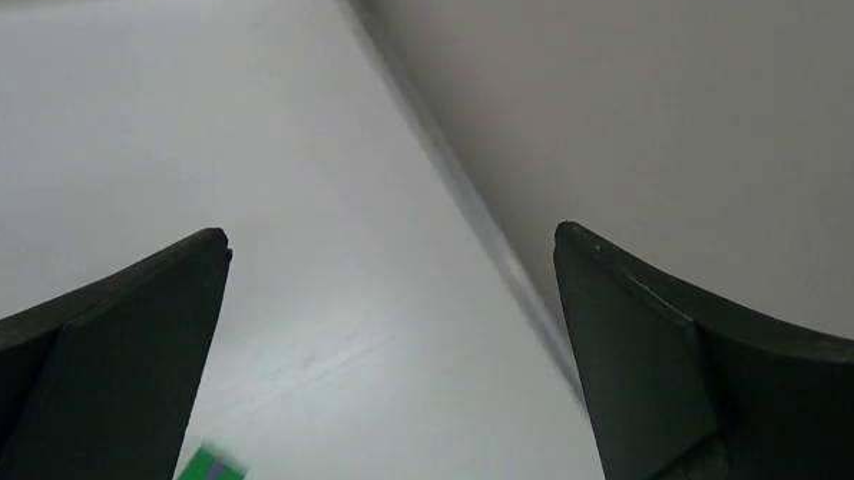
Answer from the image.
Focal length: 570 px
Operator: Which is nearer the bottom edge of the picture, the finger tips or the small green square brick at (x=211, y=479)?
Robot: the small green square brick at (x=211, y=479)
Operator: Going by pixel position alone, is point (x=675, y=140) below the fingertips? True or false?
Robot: false
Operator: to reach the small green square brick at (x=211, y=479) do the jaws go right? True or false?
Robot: false
